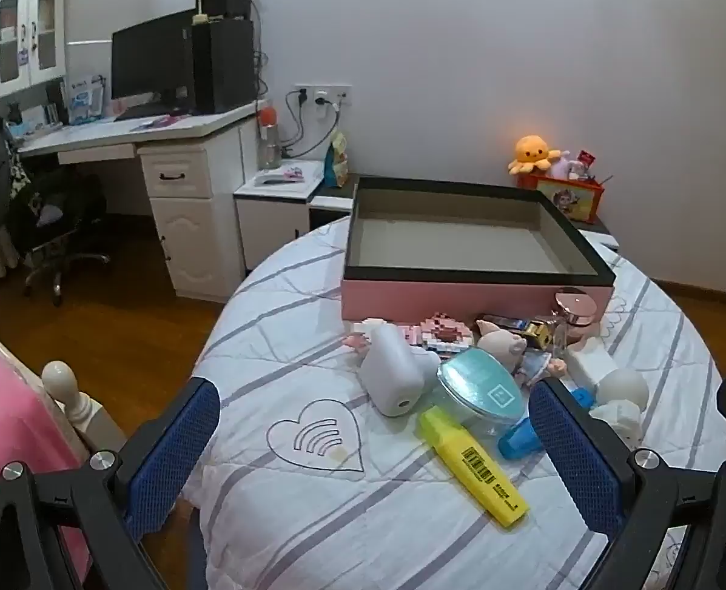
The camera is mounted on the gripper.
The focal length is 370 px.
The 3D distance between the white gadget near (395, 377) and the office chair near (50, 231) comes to 180.1 cm.
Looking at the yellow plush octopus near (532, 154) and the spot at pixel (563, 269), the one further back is the yellow plush octopus near (532, 154).
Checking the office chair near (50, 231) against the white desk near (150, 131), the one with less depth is the white desk.
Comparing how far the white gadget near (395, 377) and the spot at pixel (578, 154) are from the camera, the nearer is the white gadget near (395, 377).
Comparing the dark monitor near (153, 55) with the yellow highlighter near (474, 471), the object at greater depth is the dark monitor.
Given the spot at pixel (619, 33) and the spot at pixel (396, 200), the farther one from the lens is the spot at pixel (619, 33).
